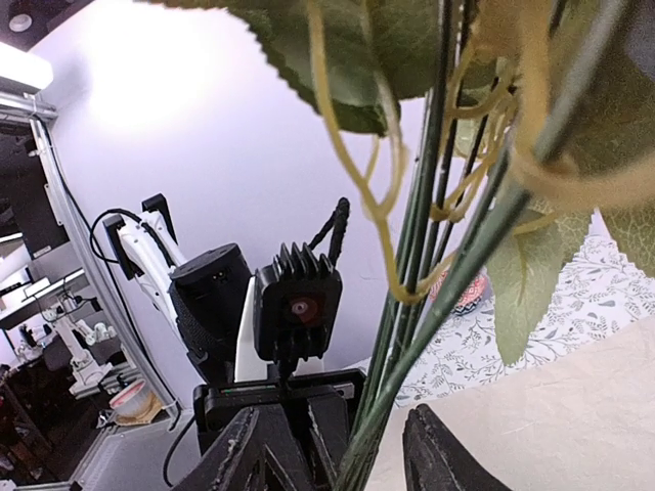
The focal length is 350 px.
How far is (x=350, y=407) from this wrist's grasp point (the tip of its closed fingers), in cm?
9.1

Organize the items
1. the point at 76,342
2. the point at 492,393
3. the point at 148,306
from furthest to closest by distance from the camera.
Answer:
1. the point at 76,342
2. the point at 148,306
3. the point at 492,393

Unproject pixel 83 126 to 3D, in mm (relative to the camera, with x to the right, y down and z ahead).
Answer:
(-506, -242, 568)

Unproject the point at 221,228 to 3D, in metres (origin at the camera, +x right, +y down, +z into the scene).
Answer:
(-0.204, -0.029, 0.641)

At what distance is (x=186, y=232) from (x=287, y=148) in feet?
0.82

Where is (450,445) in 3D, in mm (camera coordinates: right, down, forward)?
(28, 46, 68)

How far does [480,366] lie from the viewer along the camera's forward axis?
47.3 cm

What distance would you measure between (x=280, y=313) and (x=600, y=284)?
0.61 m

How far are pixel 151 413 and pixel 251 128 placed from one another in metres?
0.68

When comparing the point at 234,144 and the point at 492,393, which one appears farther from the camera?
the point at 234,144

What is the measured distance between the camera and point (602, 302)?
0.45 metres

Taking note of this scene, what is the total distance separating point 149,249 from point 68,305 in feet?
2.05

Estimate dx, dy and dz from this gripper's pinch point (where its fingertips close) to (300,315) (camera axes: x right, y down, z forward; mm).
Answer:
(-14, -20, 61)

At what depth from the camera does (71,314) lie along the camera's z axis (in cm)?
73.1

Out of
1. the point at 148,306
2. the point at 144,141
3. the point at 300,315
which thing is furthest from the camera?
the point at 148,306

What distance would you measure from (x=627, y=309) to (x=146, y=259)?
0.68 metres

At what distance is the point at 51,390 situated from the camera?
2581 mm

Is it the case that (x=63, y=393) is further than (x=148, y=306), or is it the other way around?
(x=63, y=393)

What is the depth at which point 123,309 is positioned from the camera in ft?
2.06

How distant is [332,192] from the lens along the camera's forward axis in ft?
2.13

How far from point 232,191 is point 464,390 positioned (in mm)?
516

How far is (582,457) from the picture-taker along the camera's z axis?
246mm

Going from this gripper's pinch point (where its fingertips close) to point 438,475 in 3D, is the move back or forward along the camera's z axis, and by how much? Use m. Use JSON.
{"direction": "back", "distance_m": 0.031}

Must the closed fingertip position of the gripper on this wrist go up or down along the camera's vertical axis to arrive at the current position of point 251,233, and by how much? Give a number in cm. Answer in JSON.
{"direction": "up", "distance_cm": 7.1}

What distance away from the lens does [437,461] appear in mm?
63

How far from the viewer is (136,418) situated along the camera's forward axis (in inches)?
26.71

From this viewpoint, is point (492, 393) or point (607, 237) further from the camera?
point (607, 237)
